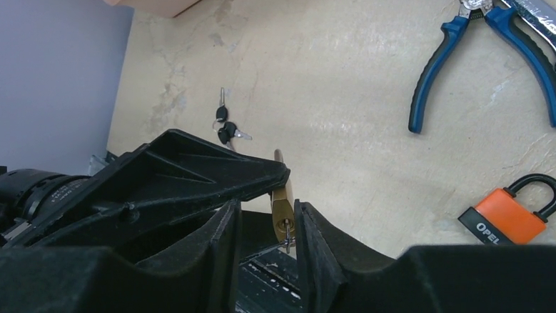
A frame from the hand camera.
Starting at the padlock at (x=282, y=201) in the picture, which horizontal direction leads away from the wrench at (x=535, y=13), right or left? left
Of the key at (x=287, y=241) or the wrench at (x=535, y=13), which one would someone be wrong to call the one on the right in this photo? the key
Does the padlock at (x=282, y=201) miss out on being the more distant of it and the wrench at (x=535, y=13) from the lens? yes
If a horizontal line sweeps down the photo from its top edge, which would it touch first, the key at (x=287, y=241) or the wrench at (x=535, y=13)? the wrench
